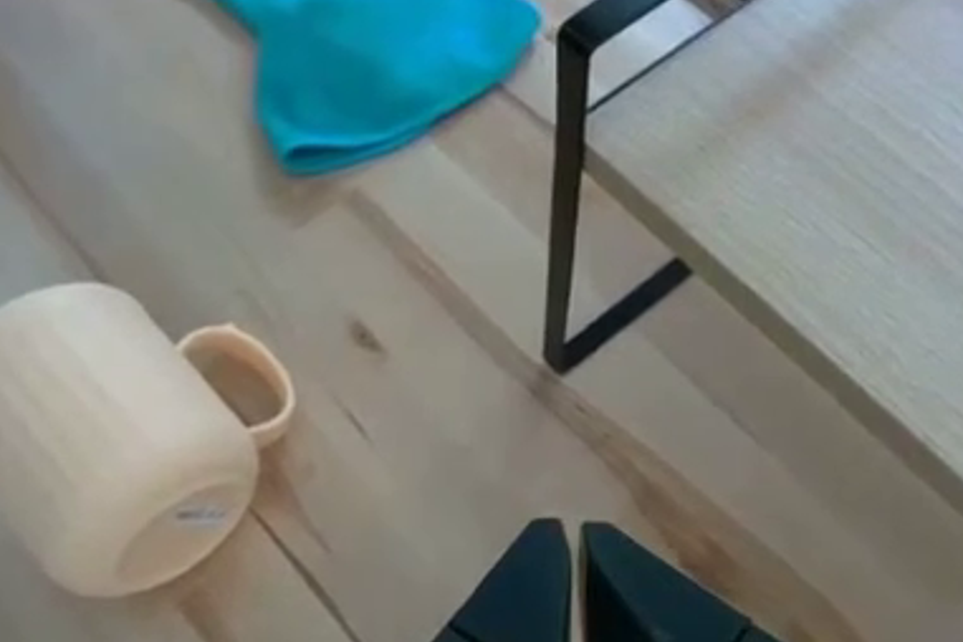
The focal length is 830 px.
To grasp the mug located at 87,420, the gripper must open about 4.6 inches.
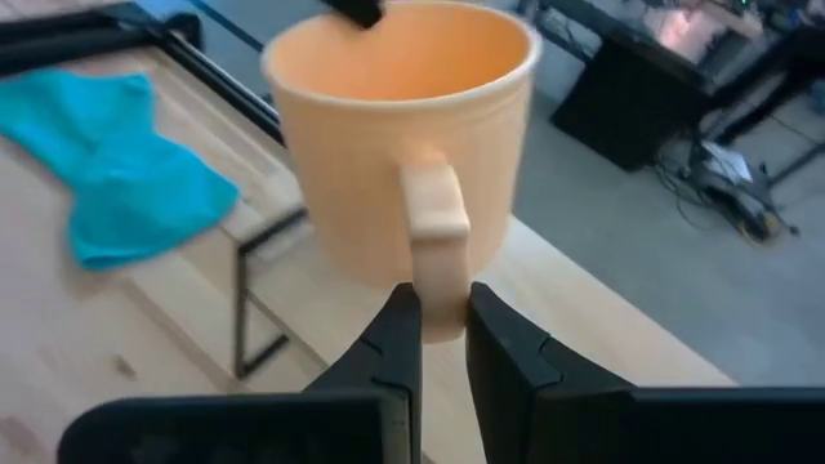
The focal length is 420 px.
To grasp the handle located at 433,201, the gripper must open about 0.5 inches.
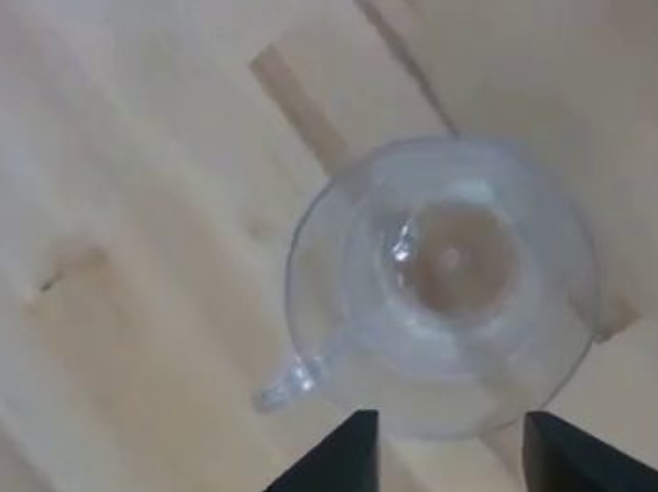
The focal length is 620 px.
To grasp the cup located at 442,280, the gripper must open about 4.5 inches.
